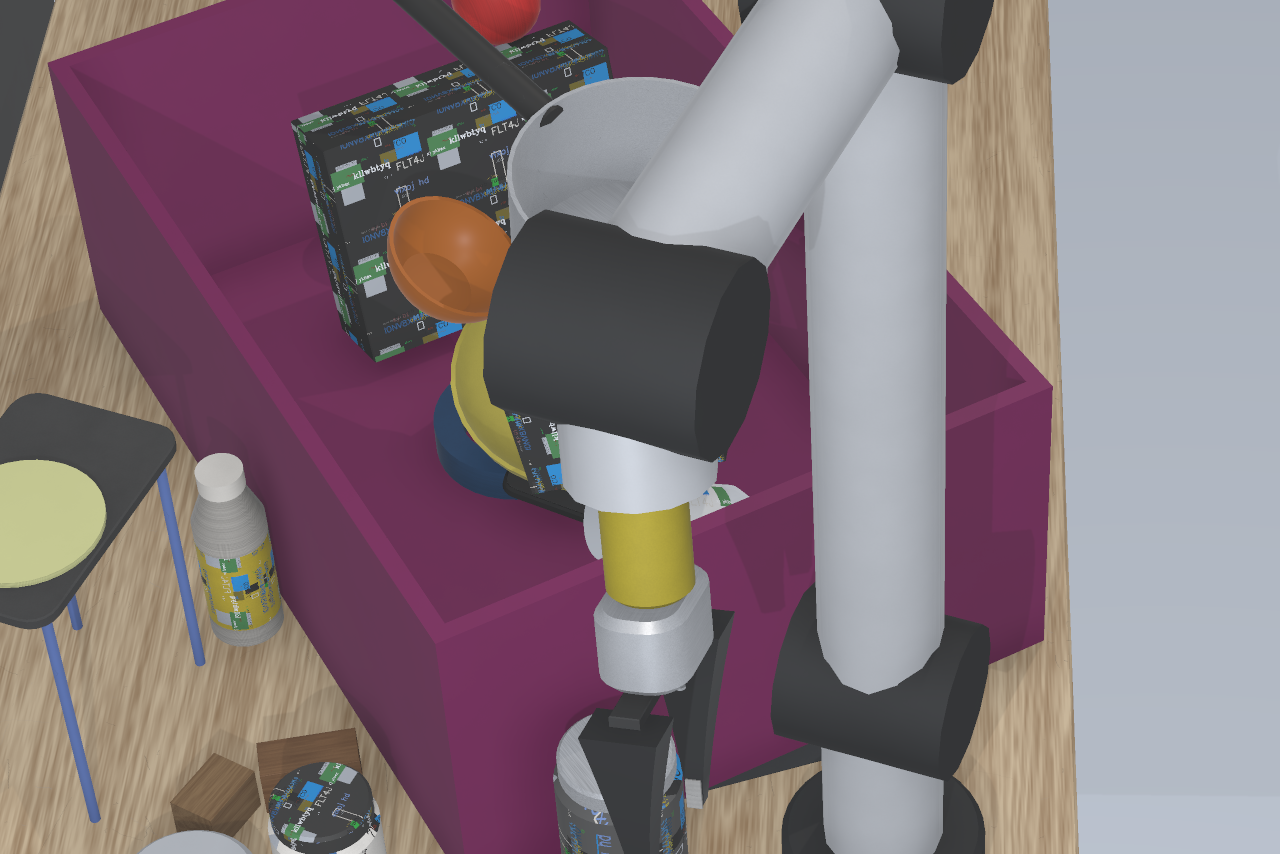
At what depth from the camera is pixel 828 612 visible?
194.9 cm

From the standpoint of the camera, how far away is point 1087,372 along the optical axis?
3.644 metres

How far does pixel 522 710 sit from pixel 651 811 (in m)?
0.430

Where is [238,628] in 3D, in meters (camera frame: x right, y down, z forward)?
(-0.254, 0.127, 2.273)

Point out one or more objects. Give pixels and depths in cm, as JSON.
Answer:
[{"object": "bottle", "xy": [235, 554], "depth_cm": 222.7}]

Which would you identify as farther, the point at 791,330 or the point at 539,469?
the point at 791,330

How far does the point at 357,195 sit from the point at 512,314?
86.0cm

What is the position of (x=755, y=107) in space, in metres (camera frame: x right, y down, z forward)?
(0.051, -0.141, 1.587)

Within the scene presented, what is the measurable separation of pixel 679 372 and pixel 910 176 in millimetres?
250

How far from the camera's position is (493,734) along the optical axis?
2051mm

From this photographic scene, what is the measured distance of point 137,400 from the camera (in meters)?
2.454

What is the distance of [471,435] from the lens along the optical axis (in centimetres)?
229.5

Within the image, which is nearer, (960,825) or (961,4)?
(961,4)

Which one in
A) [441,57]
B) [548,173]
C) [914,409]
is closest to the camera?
[914,409]

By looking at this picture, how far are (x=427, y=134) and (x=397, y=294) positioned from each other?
0.114 m

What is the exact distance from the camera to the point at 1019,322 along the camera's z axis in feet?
8.078

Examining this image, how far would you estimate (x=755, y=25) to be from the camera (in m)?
1.620

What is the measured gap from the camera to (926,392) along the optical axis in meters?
1.825
